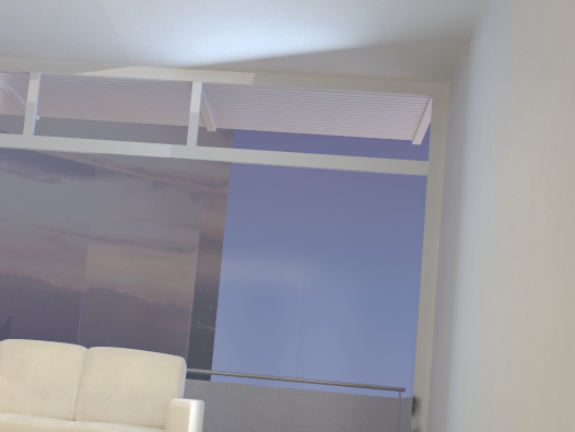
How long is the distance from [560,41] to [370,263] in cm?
418

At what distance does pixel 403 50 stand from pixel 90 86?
3130 millimetres

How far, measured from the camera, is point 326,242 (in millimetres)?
8709

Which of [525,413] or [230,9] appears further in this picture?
[230,9]

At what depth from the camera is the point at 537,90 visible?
5.11 m

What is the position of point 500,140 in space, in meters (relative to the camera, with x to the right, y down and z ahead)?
(1.28, -0.45, 6.05)

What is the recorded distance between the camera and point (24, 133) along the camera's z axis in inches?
352

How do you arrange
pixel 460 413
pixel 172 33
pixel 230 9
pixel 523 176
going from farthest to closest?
pixel 172 33 → pixel 230 9 → pixel 460 413 → pixel 523 176

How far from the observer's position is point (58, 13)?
7.92 metres

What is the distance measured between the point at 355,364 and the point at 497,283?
302 cm

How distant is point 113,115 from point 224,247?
97.7 inches

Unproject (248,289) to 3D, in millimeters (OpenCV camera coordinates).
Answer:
(-348, 655, 8640)

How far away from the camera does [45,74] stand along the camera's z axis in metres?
9.11

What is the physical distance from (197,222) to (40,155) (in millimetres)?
6318

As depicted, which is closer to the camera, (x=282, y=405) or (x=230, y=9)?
(x=230, y=9)

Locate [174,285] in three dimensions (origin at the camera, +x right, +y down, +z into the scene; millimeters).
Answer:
(-1017, 628, 8652)

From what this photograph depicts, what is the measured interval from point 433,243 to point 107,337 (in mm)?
3012

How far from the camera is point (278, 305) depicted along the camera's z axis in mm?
8604

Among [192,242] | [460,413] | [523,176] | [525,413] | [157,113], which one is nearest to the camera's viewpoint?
[525,413]

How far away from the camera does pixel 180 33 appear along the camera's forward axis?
8164 mm

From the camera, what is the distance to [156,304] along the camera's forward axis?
8.63 m

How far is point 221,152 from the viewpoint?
8.87m

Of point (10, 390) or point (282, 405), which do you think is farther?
point (282, 405)
